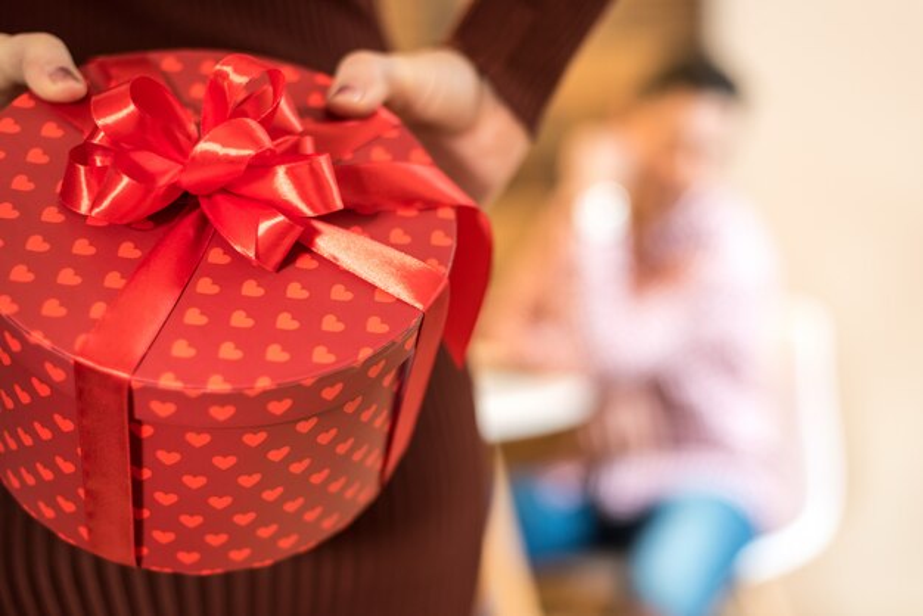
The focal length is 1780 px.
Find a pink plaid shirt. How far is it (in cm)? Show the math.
Pixel: (689, 360)
Edges: (671, 212), (712, 492)
Size in the image = sqrt((712 - 671)^2 + (492 - 212)^2) = 283 px
True size ≈ 47.0 cm
Depth = focal length * true size / size in the image = 1780 * 47.0 / 283 = 295.6 cm
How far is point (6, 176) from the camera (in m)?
1.05
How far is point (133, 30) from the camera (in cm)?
122.2
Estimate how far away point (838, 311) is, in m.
3.67
